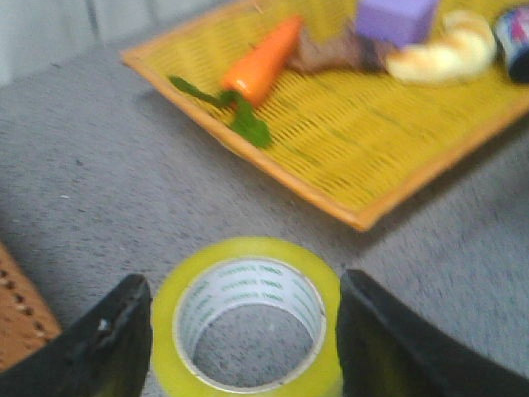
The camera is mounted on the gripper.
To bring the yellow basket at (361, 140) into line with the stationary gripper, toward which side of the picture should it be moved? Left
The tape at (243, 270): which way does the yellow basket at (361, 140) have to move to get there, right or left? Left
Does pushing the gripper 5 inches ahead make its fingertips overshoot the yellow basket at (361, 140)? Nope
